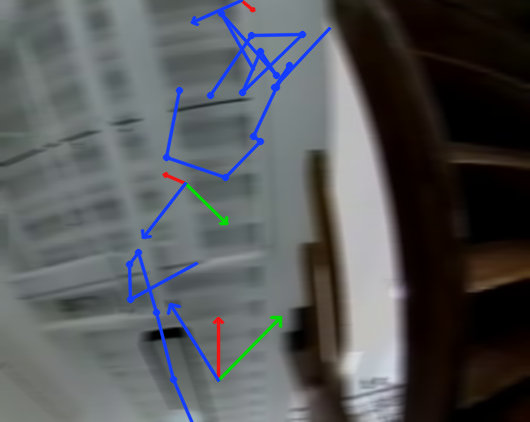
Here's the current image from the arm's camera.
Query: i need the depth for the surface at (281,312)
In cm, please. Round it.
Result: Approx. 124 centimeters.
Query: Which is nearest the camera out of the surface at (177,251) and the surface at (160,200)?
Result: The surface at (177,251).
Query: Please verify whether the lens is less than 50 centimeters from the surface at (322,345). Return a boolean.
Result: False
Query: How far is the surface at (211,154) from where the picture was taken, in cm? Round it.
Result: Approx. 113 centimeters.
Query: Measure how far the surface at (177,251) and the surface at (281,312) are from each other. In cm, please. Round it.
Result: Approx. 61 centimeters.
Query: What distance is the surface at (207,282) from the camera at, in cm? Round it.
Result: Approx. 136 centimeters.
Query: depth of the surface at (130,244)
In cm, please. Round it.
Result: Approx. 113 centimeters.
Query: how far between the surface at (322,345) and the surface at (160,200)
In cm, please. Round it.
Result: Approx. 94 centimeters.
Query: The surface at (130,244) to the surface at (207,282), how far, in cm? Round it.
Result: Approx. 46 centimeters.
